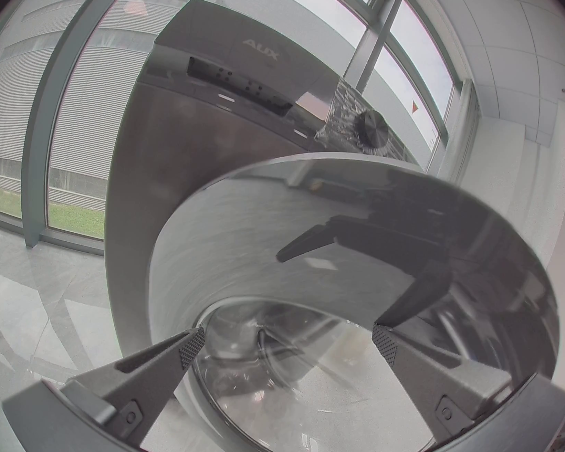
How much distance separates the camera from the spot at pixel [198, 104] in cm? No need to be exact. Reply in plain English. From the viewpoint of this photo, the spot at pixel [198, 104] is 15 cm away.
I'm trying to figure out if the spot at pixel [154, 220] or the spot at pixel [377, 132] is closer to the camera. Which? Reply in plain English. Of the spot at pixel [154, 220] and the spot at pixel [377, 132], the one in front from the camera's view is the spot at pixel [154, 220].
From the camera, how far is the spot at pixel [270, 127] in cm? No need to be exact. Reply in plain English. The depth of the spot at pixel [270, 127] is 19 cm.
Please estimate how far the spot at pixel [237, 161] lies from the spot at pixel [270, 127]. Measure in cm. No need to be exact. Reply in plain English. The spot at pixel [270, 127] lies at a distance from the spot at pixel [237, 161] of about 5 cm.
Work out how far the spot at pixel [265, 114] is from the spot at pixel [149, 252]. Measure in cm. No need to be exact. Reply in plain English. Measured point to point, the spot at pixel [265, 114] and the spot at pixel [149, 252] are 21 cm apart.
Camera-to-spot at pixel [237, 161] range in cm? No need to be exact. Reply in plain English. The z-distance from the camera to the spot at pixel [237, 161] is 19 cm.
